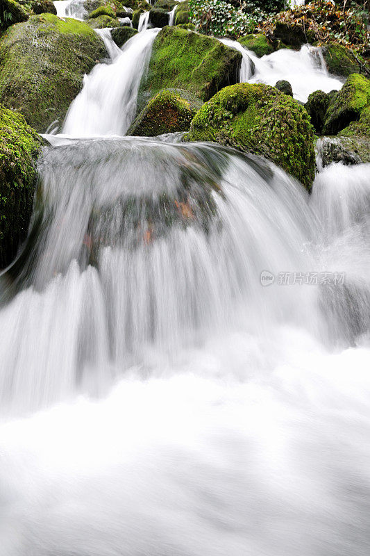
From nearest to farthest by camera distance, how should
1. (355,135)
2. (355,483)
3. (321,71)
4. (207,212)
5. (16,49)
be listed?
(355,483)
(207,212)
(355,135)
(16,49)
(321,71)

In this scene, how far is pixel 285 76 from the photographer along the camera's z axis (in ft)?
33.7

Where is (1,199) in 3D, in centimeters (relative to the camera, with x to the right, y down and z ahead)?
(-144, -62, 256)

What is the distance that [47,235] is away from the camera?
2.88m

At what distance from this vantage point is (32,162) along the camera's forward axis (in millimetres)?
3141

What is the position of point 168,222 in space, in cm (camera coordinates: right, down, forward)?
(-15, -48, 286)

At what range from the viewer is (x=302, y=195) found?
4082 millimetres

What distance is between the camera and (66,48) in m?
8.41

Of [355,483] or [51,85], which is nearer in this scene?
[355,483]

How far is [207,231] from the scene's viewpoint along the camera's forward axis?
9.75 ft

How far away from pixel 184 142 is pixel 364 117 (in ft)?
10.0

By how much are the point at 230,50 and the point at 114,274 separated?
7503 millimetres

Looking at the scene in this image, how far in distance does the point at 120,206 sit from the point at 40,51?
7.65m

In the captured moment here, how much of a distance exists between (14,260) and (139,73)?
7627 millimetres

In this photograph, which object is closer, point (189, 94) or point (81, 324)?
point (81, 324)

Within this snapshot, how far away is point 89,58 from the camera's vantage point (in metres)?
8.96

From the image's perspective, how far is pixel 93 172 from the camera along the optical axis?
10.5 feet

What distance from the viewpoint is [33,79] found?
7.60 metres

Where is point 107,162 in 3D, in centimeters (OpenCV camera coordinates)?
(-77, -115, 326)

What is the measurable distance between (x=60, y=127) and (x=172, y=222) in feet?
21.4

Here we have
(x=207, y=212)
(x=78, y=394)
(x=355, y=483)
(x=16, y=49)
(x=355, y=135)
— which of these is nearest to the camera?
(x=355, y=483)

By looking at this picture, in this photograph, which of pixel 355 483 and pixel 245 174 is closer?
pixel 355 483

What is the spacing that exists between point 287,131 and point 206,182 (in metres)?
1.56
